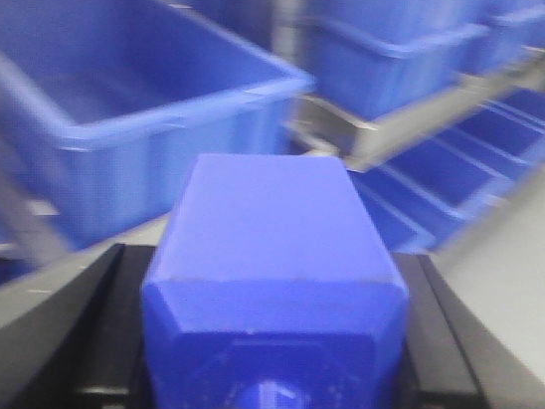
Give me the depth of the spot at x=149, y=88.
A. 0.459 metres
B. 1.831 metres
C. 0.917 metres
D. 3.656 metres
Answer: C. 0.917 metres
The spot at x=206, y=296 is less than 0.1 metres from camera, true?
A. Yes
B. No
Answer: A. Yes
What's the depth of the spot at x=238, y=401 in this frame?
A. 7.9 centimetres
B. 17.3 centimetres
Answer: A. 7.9 centimetres
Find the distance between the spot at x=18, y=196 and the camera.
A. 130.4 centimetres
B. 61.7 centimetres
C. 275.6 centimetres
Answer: B. 61.7 centimetres
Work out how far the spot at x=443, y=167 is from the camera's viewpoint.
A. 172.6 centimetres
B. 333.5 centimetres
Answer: A. 172.6 centimetres
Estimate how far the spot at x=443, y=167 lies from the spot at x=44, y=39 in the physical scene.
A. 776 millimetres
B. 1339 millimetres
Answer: B. 1339 millimetres
